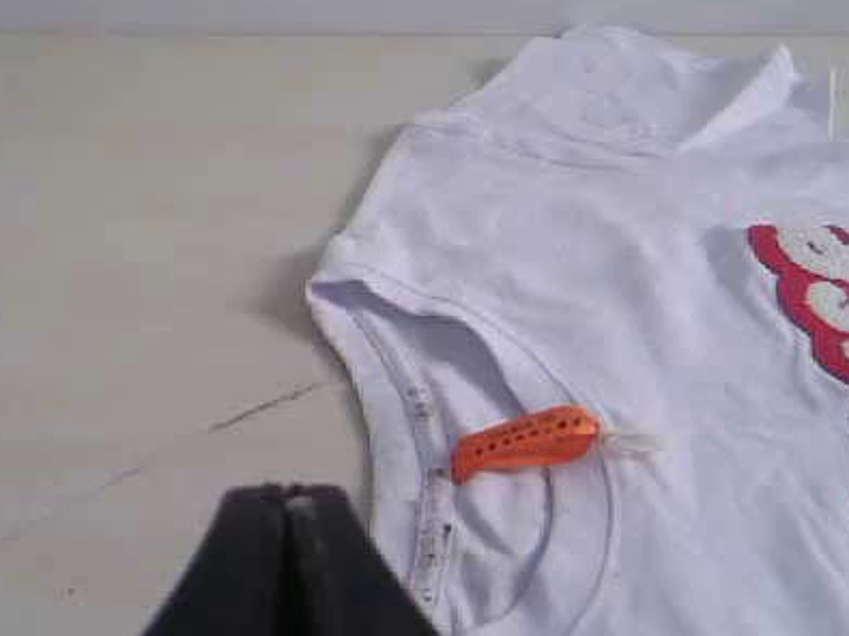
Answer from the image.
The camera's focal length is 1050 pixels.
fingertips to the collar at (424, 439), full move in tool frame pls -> Move 5.2 centimeters right, 11.3 centimeters down and 23.3 centimeters forward.
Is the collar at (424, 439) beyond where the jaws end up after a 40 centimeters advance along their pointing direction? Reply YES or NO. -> NO.
